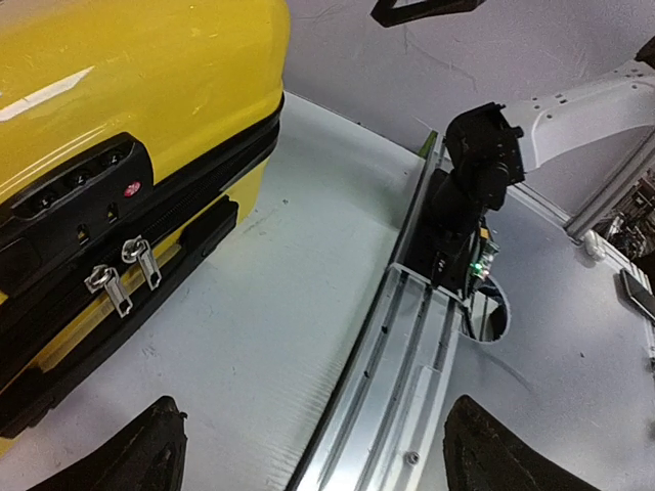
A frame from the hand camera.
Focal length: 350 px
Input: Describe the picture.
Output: A yellow case with black trim and two metal zip pulls lies on a pale surface, beside metal rails and a black and white robot arm.
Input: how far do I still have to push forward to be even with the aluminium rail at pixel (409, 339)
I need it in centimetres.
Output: 17.4
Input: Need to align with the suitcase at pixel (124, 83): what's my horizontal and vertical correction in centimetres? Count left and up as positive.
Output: 7.6, 9.5
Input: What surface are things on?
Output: A pale, flat tabletop
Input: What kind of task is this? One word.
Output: Manipulation
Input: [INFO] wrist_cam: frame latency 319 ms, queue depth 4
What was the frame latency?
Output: The frame latency was 319 ms.
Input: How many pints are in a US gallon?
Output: 8 pints
